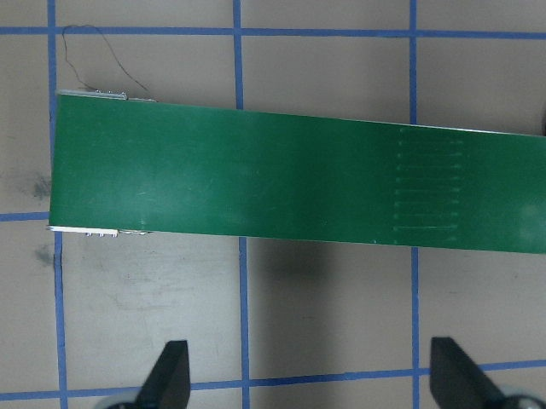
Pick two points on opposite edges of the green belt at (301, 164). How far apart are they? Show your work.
Actual size ≈ 14.6 cm
Opposite edges: (297, 239), (304, 117)
Size in the image = √((304 - 297)² + (239 - 117)²) = 122 px
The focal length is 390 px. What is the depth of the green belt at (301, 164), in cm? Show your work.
Depth = focal length · actual size / size in the image = 390 · 14.6 / 122 = 46.7 cm
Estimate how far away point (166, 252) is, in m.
0.53
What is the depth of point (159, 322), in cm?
53.1
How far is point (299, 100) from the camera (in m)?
0.54
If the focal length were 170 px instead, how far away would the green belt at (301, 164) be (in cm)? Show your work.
Depth = focal length · actual size / size in the image = 170 · 14.6 / 122 = 20.3 cm
